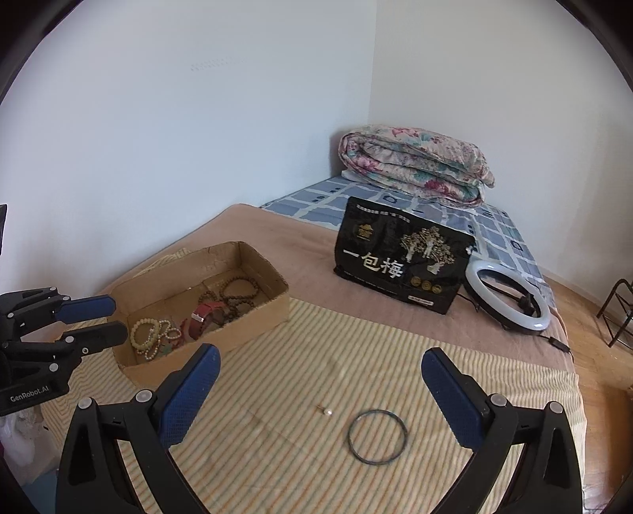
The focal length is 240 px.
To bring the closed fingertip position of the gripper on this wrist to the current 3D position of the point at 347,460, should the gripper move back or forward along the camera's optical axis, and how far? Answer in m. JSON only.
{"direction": "forward", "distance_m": 0.075}

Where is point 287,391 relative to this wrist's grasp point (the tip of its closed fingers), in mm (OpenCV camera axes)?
(-39, 105, 142)

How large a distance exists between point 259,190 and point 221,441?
2.434 ft

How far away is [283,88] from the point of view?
2.108ft

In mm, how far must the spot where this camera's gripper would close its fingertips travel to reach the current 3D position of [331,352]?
207

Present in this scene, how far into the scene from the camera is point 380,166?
40.61 inches

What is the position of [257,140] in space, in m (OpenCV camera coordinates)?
(-0.189, -0.422, 0.662)

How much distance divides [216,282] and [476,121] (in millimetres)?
1593

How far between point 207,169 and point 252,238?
0.233 m

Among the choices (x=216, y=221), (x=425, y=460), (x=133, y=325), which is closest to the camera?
(x=425, y=460)

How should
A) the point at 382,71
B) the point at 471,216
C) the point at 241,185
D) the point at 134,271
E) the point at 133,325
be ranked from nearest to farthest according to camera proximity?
1. the point at 133,325
2. the point at 134,271
3. the point at 241,185
4. the point at 471,216
5. the point at 382,71

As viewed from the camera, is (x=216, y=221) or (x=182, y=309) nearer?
(x=182, y=309)

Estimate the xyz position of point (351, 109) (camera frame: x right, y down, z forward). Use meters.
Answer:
(0.182, -0.907, 1.102)

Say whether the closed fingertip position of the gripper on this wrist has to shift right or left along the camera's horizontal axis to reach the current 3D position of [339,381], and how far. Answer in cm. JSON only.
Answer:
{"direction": "right", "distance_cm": 2.6}

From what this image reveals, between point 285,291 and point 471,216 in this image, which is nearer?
point 285,291

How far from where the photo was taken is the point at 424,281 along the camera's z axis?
38.7cm

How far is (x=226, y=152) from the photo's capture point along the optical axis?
582 millimetres

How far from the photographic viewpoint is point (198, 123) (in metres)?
0.459

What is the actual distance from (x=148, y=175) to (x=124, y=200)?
7.7cm

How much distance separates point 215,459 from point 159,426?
0.693 ft

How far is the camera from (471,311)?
0.406 metres

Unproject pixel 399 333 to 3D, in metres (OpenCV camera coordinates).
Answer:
(0.126, 0.091, 0.352)

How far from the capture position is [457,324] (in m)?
0.379

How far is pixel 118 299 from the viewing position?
296 mm

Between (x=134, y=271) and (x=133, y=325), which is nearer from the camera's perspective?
(x=133, y=325)

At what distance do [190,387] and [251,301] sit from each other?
289mm

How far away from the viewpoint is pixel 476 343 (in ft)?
1.128
